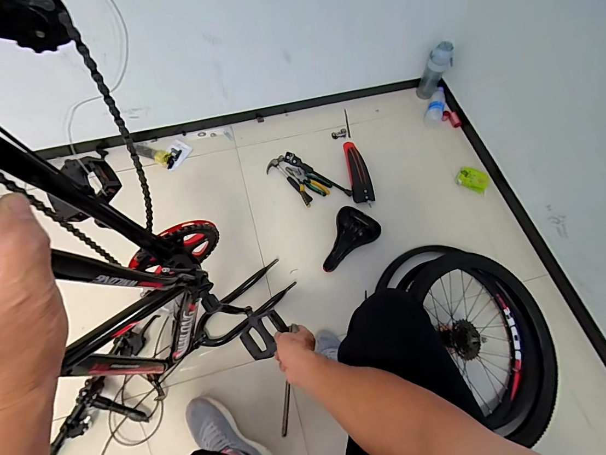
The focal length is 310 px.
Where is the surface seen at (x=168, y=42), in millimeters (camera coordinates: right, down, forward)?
(-441, -606, 1003)

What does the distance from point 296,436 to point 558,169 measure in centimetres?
102.4

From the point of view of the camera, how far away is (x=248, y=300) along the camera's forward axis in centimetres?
112.9

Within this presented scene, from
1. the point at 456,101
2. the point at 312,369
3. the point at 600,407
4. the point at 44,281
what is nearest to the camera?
the point at 44,281

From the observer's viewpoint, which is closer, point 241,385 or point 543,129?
point 543,129

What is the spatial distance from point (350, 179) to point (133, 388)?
97.2 centimetres

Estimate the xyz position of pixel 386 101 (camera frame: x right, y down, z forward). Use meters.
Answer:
(0.351, -0.527, 1.278)

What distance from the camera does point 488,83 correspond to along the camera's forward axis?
939 mm

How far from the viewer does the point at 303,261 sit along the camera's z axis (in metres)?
1.039

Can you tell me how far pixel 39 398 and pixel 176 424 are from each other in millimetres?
806

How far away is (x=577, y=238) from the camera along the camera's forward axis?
929 millimetres

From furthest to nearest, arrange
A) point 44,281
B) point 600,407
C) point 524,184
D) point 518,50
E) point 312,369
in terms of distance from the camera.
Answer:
point 524,184 → point 600,407 → point 518,50 → point 312,369 → point 44,281

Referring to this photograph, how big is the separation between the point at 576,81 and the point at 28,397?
31.31 inches

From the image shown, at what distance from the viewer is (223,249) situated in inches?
40.71

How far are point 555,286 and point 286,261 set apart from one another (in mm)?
872

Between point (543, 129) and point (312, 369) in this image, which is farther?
point (543, 129)

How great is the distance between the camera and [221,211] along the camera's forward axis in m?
1.054

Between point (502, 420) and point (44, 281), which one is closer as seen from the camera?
point (44, 281)

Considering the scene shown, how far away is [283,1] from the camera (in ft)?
3.221

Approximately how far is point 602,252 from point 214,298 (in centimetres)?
105.1

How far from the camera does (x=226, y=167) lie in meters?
1.194

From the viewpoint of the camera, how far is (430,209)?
1.304 metres

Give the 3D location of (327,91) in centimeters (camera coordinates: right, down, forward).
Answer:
(9.8, -55.0, 123.7)
